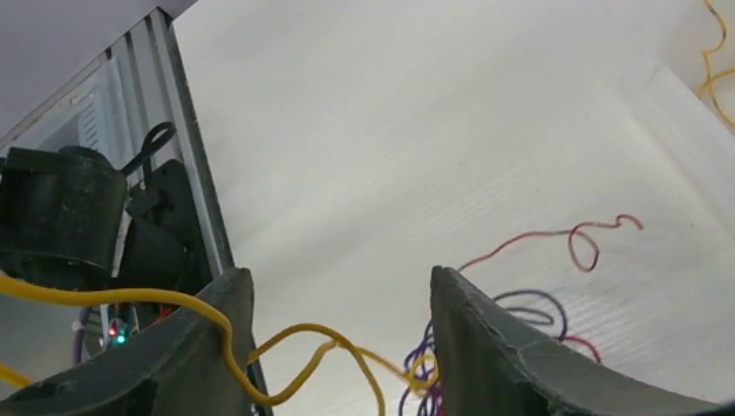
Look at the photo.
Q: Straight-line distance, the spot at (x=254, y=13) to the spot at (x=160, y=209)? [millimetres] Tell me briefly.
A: I'd say 200 millimetres.
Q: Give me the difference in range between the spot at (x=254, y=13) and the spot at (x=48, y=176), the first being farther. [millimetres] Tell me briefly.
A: 194 millimetres.
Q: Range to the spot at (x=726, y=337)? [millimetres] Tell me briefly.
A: It's about 283 millimetres away.
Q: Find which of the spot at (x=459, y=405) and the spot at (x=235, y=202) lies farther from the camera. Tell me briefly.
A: I think the spot at (x=235, y=202).
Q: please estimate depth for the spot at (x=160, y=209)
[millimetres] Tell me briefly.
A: The camera is 491 millimetres from the spot at (x=160, y=209).
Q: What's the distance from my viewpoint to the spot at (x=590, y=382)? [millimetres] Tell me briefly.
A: Maybe 78 millimetres.
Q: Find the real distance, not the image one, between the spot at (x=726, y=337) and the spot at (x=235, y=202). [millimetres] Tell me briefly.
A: About 334 millimetres.
